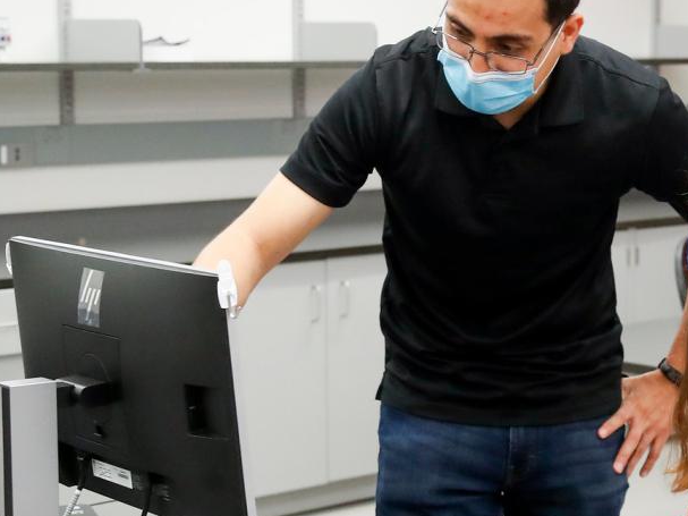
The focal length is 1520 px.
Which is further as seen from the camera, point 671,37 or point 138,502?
point 671,37

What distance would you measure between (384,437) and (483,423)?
6.2 inches

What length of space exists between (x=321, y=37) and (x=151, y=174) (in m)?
0.70

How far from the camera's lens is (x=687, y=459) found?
1.63m

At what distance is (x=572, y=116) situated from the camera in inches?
79.6

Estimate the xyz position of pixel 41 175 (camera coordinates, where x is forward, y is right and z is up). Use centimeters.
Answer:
(456, -88, 24)

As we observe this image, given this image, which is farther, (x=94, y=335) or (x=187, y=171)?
(x=187, y=171)

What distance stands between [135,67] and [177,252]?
55 centimetres

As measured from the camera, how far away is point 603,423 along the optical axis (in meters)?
2.06

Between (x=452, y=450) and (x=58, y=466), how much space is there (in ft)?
2.01

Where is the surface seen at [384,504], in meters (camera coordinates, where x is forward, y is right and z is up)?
(2.07, 0.06, -0.34)

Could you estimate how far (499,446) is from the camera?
6.64ft

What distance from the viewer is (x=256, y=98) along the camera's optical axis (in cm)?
506

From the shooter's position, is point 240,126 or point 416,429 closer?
point 416,429

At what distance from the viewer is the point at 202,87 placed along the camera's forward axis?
4.93 m

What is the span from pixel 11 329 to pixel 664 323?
1.69 m

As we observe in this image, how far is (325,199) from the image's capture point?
207cm

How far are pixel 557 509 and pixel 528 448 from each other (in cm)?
10

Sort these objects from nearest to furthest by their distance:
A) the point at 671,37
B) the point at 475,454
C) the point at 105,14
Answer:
the point at 475,454
the point at 105,14
the point at 671,37

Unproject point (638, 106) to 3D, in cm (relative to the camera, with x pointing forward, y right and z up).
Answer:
(205, 40, 21)

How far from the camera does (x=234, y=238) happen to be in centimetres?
199

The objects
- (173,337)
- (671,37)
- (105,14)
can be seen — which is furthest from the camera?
(671,37)

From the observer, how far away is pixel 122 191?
15.5 feet
